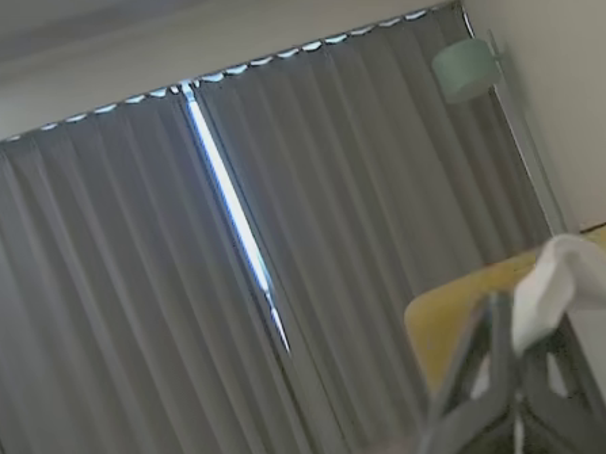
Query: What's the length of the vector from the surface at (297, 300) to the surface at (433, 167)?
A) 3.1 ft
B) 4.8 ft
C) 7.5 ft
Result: A)
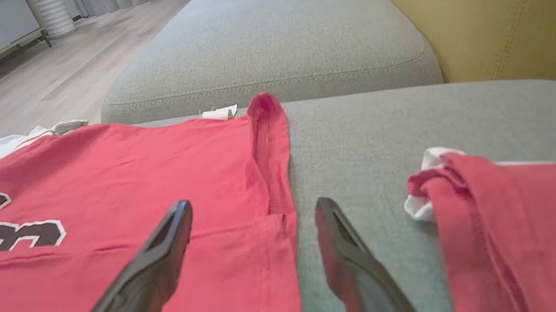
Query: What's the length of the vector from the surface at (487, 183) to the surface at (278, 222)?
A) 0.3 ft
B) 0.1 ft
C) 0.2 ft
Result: A)
